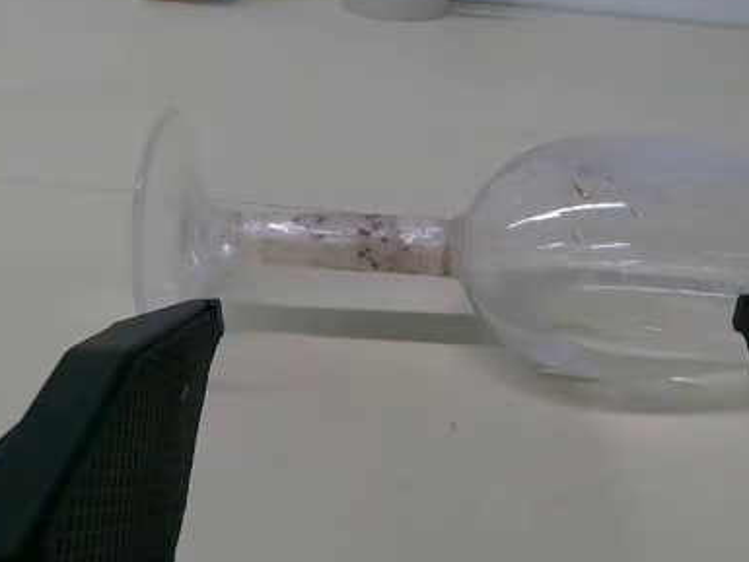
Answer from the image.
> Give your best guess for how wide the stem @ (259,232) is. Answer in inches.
0.7 inches
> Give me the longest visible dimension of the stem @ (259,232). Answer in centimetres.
6.8 centimetres
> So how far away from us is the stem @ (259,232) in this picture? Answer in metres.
0.227 metres
